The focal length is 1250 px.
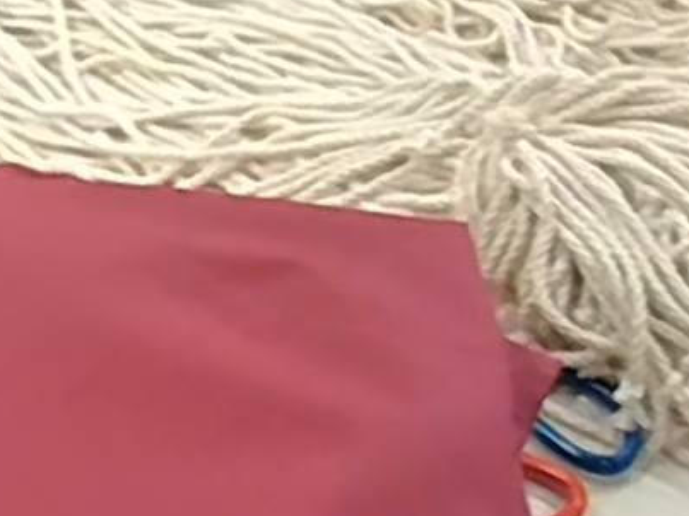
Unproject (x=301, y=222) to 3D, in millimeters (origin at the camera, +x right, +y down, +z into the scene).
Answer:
(-15, -13, 448)

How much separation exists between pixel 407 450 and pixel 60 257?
0.131 m

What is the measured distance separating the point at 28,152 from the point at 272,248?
48.6cm

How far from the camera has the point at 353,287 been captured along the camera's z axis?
414 millimetres

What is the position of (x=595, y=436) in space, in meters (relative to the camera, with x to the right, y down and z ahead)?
(0.128, 0.090, 0.632)

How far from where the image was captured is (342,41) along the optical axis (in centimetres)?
88.9

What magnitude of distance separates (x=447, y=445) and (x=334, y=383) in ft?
0.121

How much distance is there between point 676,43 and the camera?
870 mm

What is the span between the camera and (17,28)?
0.946m

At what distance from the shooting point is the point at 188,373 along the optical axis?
1.182 feet

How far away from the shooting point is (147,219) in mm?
432

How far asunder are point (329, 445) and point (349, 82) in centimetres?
53.2

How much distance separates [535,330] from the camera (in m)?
0.663

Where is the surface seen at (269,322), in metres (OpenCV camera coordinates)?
(-0.022, 0.019, 0.386)

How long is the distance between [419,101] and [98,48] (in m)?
0.269

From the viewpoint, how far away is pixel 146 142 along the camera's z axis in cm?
82.6

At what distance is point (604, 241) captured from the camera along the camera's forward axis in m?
0.648
